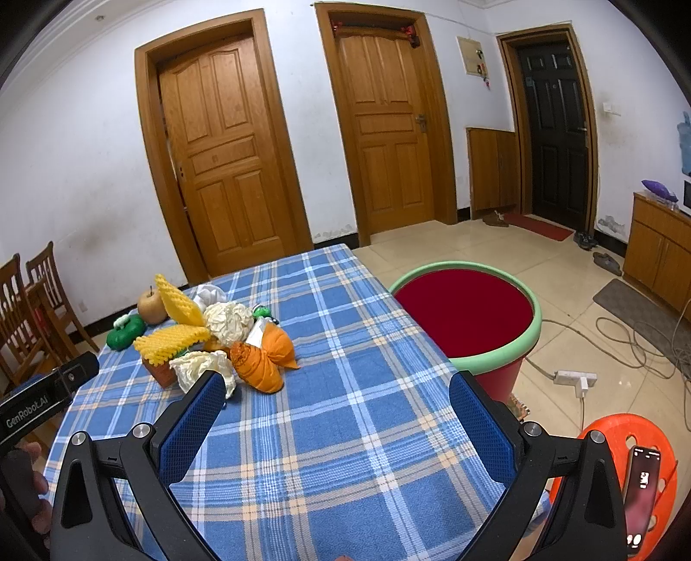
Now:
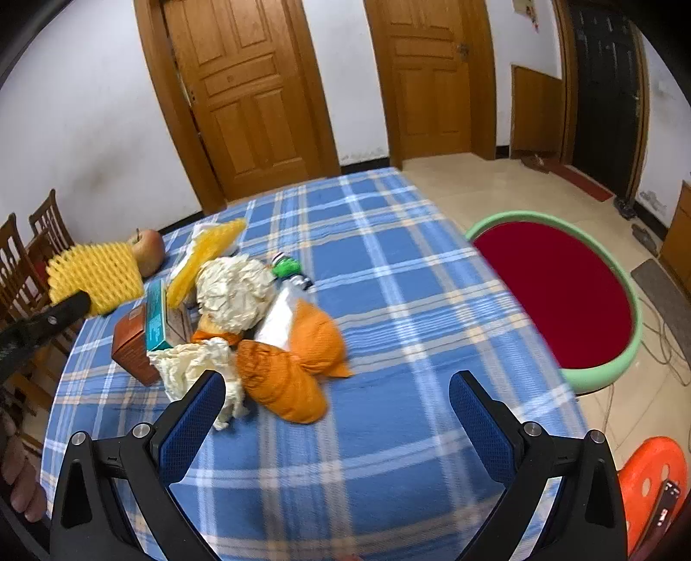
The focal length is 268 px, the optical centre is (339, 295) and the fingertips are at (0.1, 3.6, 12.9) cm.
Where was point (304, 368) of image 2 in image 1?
[269, 357]
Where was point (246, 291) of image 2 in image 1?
[236, 320]
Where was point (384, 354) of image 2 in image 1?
[319, 356]
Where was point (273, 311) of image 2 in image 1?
[252, 333]
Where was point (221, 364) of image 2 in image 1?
[222, 367]
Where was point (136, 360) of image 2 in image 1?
[159, 366]
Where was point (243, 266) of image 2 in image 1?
[234, 306]
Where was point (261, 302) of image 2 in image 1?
[245, 327]
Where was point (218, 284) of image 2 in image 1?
[220, 315]
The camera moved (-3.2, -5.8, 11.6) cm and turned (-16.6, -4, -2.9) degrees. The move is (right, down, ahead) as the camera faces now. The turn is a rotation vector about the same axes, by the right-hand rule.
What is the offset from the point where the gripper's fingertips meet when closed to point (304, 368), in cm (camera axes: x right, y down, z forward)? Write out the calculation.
Same point in image 1: (269, 357)
Lens distortion: small
Without the rotation = (269, 357) rotated by (16.6, 4, 2.9) degrees = (289, 275)
Parallax in y = 275 - 368 = -93 px
Pixels from centre = 275 - 295 = -20 px
Depth = (focal length * move down - pixels from centre * move ahead) / parallax = (268 * (-5.8) - (-20) * 11.6) / (-93) = (-1554.4 - (-232)) / (-93) = -1322.4 / (-93) = 14.2 cm
Right of the camera = (x - centre x) * depth / focal length = (304 - 339) * 14.2 / 268 = -1.9 cm
Down from the camera = (y - centre y) * depth / focal length = (368 - 295) * 14.2 / 268 = 3.9 cm
Offset = (right, down, depth) - fingertips = (-1.9, 3.9, 14.2) - (0.1, 3.6, 12.9) = (-2.0, 0.3, 1.3) cm
Between the fingers? maybe
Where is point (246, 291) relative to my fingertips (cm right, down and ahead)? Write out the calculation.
Same point in image 1: (236, 320)
Lens distortion: small
Without the rotation = (236, 320) rotated by (16.6, 4, 2.9) degrees = (256, 237)
Parallax in y = 237 - 291 = -54 px
Pixels from centre = 237 - 295 = -58 px
Depth = (focal length * move down - pixels from centre * move ahead) / parallax = (268 * (-5.8) - (-58) * 11.6) / (-54) = (-1554.4 - (-672.8)) / (-54) = -881.6 / (-54) = 16.3 cm
Right of the camera ~ -5.9 cm
Down from the camera ~ -0.2 cm
Offset = (right, down, depth) - fingertips = (-5.9, -0.2, 16.3) - (0.1, 3.6, 12.9) = (-6.0, -3.8, 3.4) cm
Between the fingers? no
